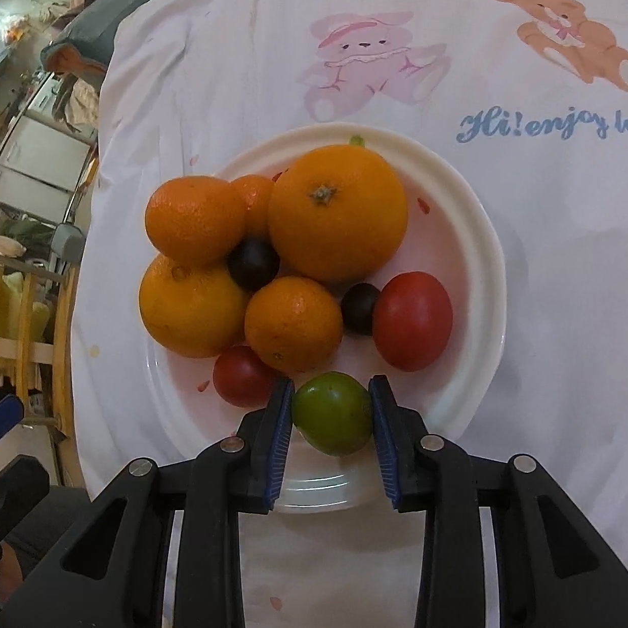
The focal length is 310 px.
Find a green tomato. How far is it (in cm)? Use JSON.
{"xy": [332, 405], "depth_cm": 10.6}
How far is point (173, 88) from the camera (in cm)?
24.8
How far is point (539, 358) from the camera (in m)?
0.104
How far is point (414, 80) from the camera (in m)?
0.150
